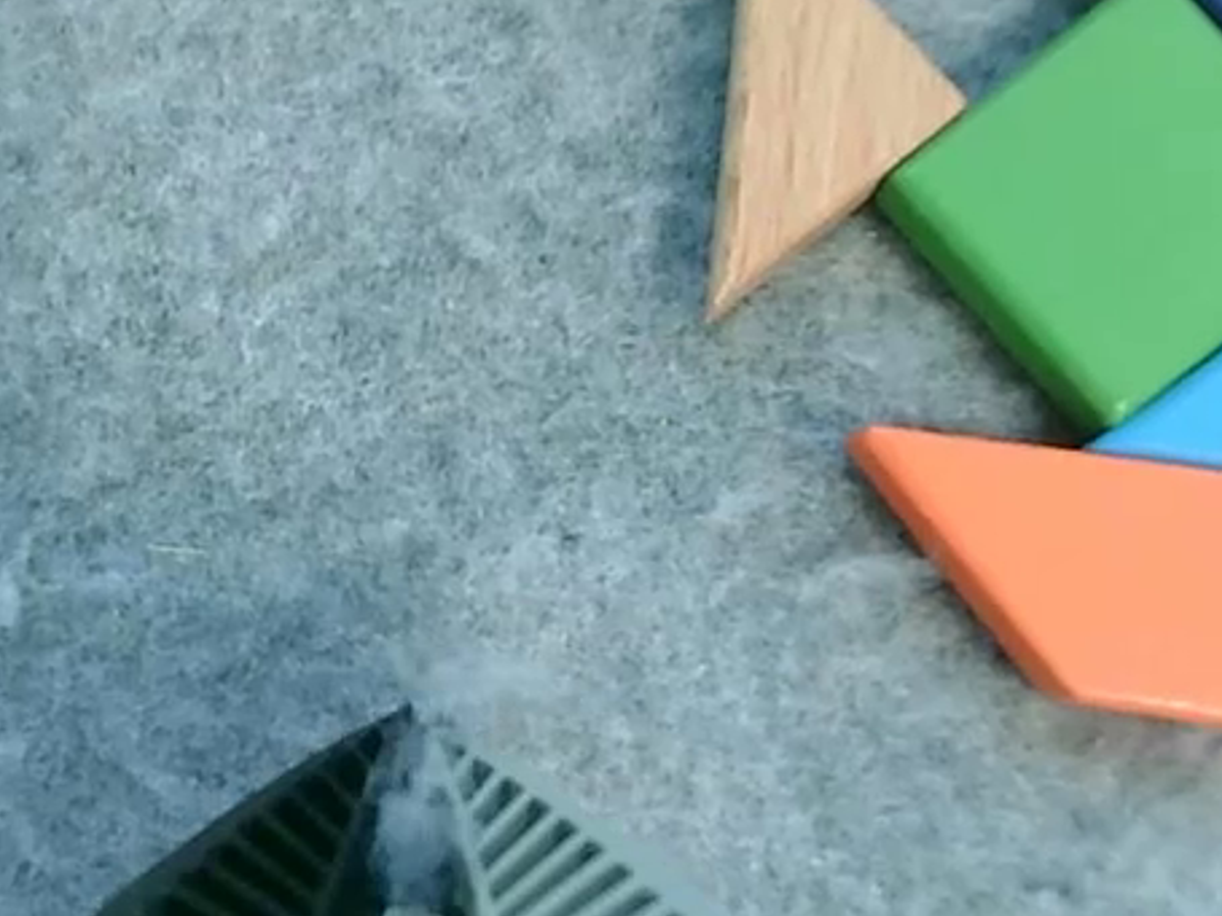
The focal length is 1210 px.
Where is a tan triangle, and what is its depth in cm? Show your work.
Position in the image: (815, 89)
Edges: (726, 116), (926, 137)
Size in the image = sqrt((926 - 726)**2 + (137 - 116)**2) = 201 px
True size ~ 2.0 cm
Depth = focal length * true size / size in the image = 1210 * 2.0 / 201 = 12.0 cm
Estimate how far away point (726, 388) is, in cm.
13.4
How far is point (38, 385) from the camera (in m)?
0.142
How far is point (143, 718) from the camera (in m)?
0.138
